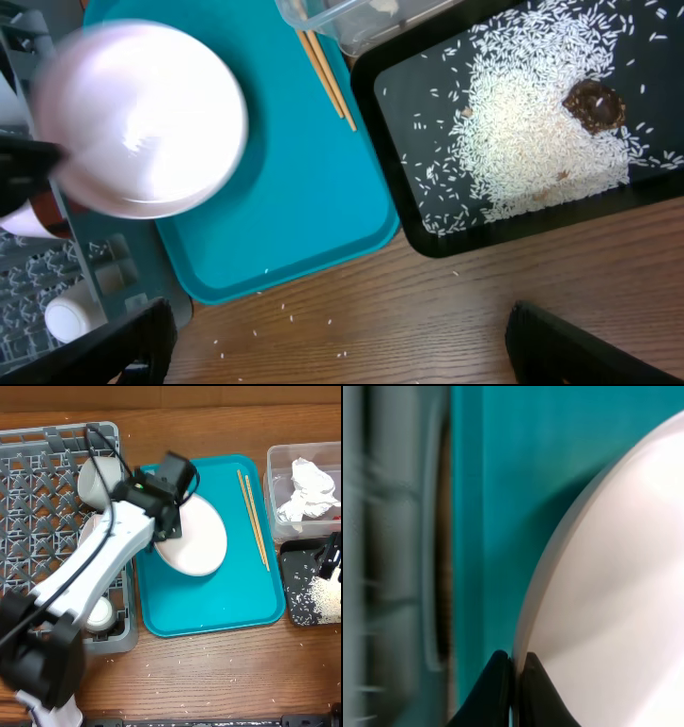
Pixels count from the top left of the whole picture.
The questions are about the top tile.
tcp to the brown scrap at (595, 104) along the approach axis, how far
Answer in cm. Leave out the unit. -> 18.9
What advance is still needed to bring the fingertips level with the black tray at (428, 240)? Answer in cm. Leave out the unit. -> 20.7
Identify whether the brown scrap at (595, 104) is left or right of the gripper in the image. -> right
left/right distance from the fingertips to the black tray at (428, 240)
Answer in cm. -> 8.4 right
